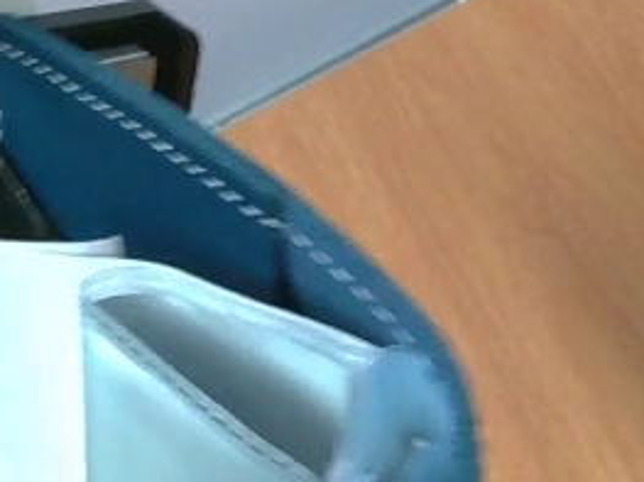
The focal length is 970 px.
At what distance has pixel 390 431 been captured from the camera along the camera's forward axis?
0.08 meters

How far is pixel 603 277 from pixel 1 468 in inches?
14.35

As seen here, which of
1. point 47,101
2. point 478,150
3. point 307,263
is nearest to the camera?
point 307,263

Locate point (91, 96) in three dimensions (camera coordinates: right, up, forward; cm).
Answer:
(-2.5, 1.6, 10.7)

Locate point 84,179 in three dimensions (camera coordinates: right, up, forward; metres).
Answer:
(-0.028, 0.007, 0.112)

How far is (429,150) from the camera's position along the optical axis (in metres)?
0.53

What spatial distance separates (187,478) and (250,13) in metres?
0.59

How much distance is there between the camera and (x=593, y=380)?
411 mm

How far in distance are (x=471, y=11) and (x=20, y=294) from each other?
0.52 m

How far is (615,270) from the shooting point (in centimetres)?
44.0

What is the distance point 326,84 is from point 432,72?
68 mm

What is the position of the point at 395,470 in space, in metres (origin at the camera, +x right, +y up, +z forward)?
(0.006, -0.018, 0.075)

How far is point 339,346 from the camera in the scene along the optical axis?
0.08 meters

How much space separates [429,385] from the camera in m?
0.08

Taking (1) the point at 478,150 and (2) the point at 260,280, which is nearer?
(2) the point at 260,280

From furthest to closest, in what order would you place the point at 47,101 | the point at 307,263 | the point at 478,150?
the point at 478,150
the point at 47,101
the point at 307,263

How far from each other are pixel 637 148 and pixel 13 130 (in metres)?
0.41

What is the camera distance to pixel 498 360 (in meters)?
0.43

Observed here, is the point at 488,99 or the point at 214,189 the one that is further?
the point at 488,99

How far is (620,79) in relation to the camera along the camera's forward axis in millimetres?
510

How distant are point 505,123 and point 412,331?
1.495ft

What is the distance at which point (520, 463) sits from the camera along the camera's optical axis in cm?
40.0

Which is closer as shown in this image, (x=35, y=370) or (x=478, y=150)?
(x=35, y=370)
